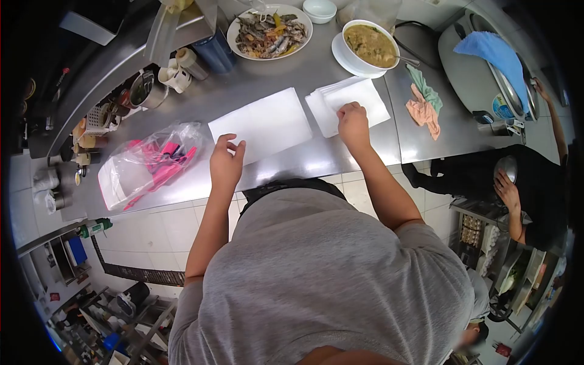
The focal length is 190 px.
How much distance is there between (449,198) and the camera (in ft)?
4.666

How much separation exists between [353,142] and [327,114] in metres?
0.132

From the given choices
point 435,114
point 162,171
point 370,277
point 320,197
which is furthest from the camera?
point 435,114

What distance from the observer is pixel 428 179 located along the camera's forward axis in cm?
129.4

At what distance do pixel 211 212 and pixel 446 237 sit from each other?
2219 mm

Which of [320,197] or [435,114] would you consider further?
[435,114]

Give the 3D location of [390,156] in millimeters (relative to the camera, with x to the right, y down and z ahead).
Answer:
(294, -94, 517)

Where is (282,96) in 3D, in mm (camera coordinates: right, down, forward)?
(-35, -243, 459)

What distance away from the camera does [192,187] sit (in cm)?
52.1

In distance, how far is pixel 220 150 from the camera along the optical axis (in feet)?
1.159

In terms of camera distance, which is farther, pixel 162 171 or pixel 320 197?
pixel 162 171

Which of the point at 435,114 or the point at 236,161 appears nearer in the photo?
the point at 236,161

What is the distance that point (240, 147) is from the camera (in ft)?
1.257

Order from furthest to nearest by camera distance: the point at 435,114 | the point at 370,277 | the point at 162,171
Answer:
the point at 435,114 → the point at 162,171 → the point at 370,277

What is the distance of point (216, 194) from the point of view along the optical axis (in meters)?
0.347

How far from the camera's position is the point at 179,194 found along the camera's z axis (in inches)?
20.01

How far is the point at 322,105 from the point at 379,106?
0.158m

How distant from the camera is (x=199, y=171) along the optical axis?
526 millimetres

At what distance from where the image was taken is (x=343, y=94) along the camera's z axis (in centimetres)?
43.1

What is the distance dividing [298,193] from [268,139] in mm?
195

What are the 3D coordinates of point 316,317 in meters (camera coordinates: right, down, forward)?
(0.019, 0.117, 0.138)

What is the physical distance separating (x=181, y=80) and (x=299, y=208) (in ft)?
1.576

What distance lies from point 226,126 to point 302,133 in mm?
210
